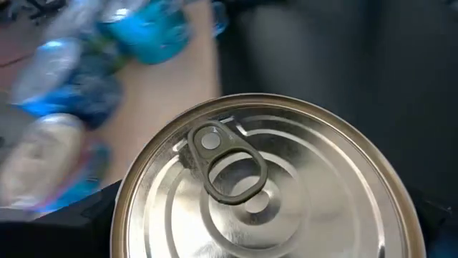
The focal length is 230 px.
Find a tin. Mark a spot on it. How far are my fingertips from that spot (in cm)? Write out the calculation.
Where the fingertips would meet: at (252, 171), depth ~ 11.0 cm
Tin: at (265, 182), depth ~ 7.4 cm
Forward = object depth - fingertip depth = 7.4 - 11.0 = -3.6 cm
Right of the fingertips ~ 0.1 cm
Down from the fingertips ~ -0.3 cm
Straight-line distance = sqrt(forward**2 + right**2 + down**2) = sqrt((-3.6)**2 + 0.1**2 + (-0.3)**2) = 3.6 cm
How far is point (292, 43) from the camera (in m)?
0.42
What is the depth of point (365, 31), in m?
0.38
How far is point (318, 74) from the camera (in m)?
0.37
